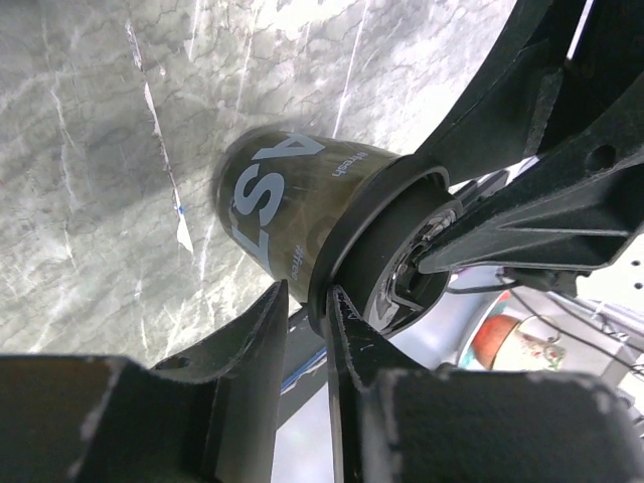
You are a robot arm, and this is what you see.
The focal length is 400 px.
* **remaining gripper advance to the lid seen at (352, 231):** 10 mm
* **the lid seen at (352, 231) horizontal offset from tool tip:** 17 mm to the right
